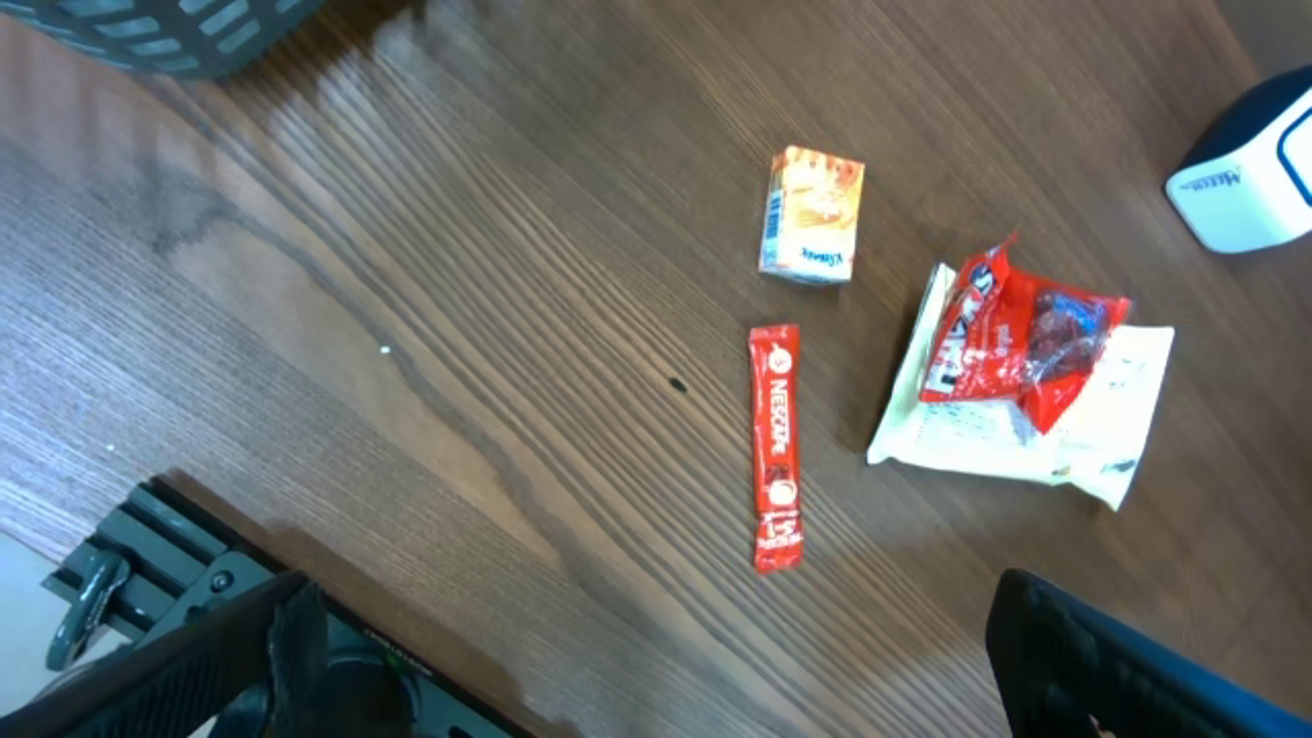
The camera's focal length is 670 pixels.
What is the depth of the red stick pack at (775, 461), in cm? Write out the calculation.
True size ~ 15.5 cm
Edges: (774, 327), (777, 569)
Size in pixels = sqrt((777 - 774)**2 + (569 - 327)**2) = 242 px
Depth = focal length * true size / size in pixels = 670 * 15.5 / 242 = 42.9 cm
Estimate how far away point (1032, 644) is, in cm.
8.4
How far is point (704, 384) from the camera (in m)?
0.411
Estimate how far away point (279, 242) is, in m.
0.340
